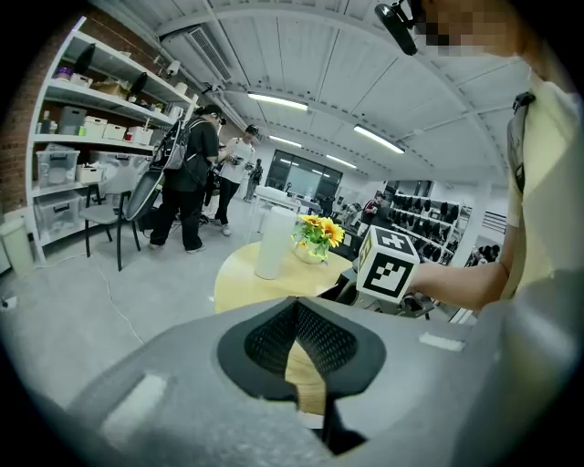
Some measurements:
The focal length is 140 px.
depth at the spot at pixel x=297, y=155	4.9 m
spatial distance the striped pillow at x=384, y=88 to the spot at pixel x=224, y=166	striped pillow not visible
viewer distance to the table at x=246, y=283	0.3 m
